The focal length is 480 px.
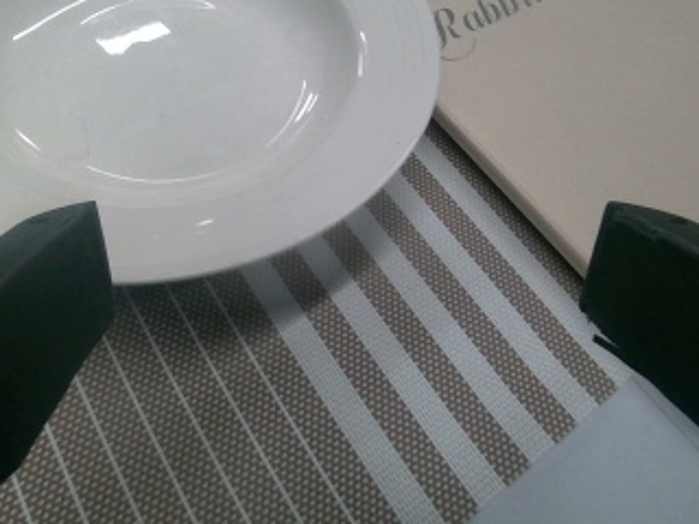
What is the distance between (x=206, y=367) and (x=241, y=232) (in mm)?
47

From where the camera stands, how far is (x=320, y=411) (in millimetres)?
153

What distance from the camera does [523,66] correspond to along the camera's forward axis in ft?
0.79

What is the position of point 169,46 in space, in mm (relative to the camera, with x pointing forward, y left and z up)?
(205, 80, 96)

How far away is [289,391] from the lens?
154mm

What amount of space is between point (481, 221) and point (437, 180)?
0.083 ft

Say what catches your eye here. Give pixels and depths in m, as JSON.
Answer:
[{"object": "striped placemat", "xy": [368, 361], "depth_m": 0.163}, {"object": "white deep plate", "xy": [149, 121], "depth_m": 0.187}]

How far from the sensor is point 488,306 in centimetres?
18.0

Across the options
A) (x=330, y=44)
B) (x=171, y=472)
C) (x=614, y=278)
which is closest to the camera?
(x=614, y=278)

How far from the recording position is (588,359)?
178mm

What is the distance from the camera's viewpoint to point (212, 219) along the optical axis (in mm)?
144

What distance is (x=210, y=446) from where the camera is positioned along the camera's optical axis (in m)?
0.14

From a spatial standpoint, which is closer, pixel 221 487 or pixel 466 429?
pixel 221 487

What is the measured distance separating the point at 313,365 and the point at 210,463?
0.04 meters

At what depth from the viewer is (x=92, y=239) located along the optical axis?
3.06 inches

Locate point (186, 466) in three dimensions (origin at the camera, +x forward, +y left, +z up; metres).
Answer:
(0.139, 0.049, -0.061)

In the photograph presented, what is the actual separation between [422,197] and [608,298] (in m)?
0.12

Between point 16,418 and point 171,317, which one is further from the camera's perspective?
point 171,317
